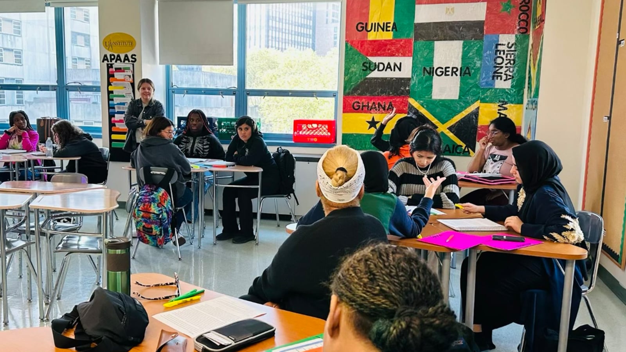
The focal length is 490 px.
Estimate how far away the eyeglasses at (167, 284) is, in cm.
173.6
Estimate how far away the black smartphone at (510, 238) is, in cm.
242.8
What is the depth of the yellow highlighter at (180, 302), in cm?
160.9
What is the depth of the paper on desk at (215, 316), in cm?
151.2
